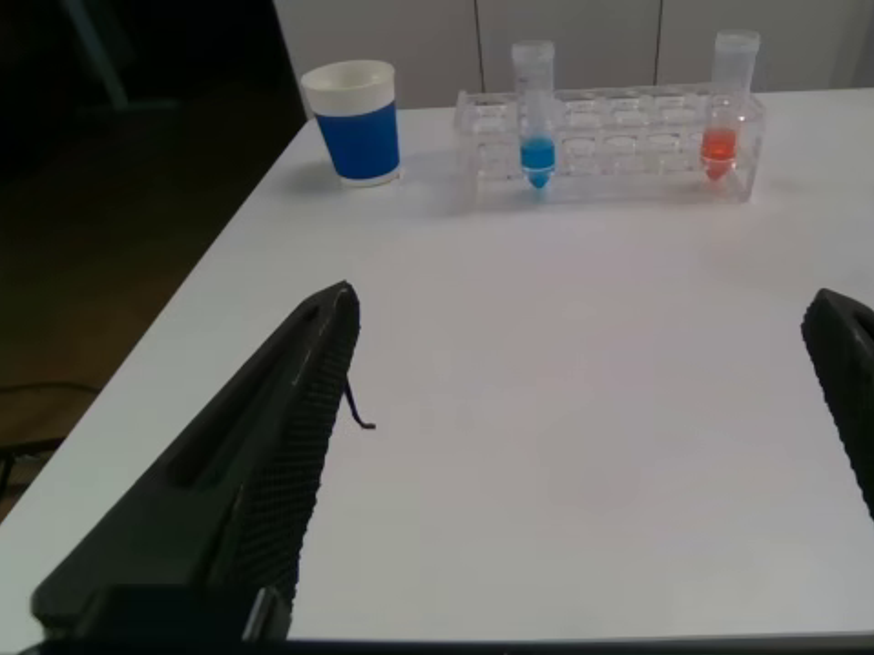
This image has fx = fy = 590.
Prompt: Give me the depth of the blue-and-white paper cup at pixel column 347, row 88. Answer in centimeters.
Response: Approx. 47.1 cm

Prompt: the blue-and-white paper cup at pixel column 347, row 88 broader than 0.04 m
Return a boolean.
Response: True

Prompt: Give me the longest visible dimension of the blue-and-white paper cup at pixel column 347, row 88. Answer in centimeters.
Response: Approx. 10.5 cm

